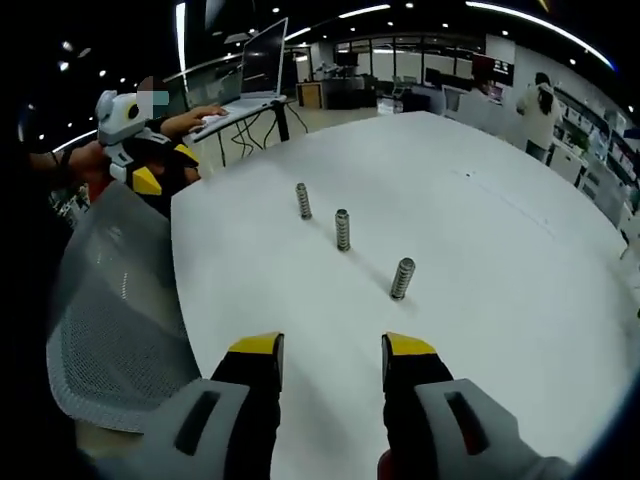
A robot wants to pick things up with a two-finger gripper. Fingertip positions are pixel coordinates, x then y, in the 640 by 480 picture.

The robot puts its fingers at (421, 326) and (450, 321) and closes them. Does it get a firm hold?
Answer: No

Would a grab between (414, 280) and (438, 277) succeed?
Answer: No

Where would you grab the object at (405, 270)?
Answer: [[387, 282], [416, 281]]

